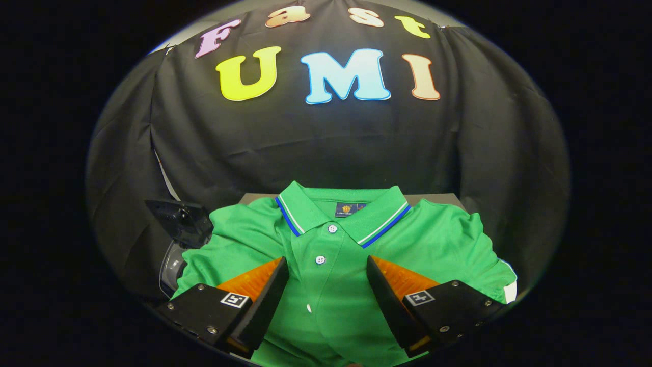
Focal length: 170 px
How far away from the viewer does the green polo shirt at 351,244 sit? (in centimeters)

Approximately 16.8 cm.

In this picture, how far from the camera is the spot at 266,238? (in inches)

Approximately 7.1 in.

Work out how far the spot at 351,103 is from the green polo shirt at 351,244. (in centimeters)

Approximately 64.7 cm.

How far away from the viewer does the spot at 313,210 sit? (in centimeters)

Approximately 20.9 cm.

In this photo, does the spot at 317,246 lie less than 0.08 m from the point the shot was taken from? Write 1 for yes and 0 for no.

0

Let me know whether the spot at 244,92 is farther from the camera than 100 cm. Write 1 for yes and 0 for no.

0

